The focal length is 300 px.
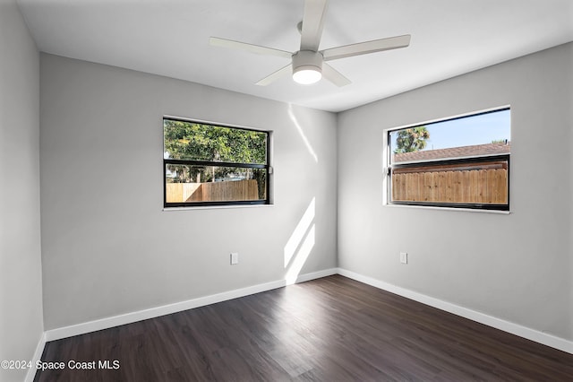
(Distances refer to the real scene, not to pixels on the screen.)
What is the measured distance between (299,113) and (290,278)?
2.23m

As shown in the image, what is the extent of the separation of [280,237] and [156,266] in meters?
1.53

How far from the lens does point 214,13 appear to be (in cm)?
197

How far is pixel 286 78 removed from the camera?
3.05 m

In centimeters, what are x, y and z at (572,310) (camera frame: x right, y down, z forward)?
(223, 93, 232)

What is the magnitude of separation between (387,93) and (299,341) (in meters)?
2.88

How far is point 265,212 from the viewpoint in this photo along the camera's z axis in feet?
12.3

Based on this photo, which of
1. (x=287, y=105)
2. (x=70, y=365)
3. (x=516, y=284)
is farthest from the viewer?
(x=287, y=105)

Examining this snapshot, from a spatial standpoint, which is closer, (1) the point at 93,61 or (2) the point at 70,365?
(2) the point at 70,365

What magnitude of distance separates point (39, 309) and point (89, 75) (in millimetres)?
2008

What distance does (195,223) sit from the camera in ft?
10.6

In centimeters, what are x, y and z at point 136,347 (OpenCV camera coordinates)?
(-123, 128, 243)

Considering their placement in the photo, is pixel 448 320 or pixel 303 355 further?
pixel 448 320

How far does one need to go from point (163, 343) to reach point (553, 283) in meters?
3.26

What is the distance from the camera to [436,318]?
2.94 meters

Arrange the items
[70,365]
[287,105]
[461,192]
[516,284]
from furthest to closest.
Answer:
1. [287,105]
2. [461,192]
3. [516,284]
4. [70,365]

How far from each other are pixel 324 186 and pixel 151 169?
2361 millimetres

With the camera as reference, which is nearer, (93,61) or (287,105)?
(93,61)

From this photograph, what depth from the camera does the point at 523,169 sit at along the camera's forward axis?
2.60 m

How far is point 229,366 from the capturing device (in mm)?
2195

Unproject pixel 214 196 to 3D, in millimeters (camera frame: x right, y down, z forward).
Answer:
(-834, 67, 3436)

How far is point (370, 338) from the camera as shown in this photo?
258 centimetres

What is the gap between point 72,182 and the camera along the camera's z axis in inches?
102
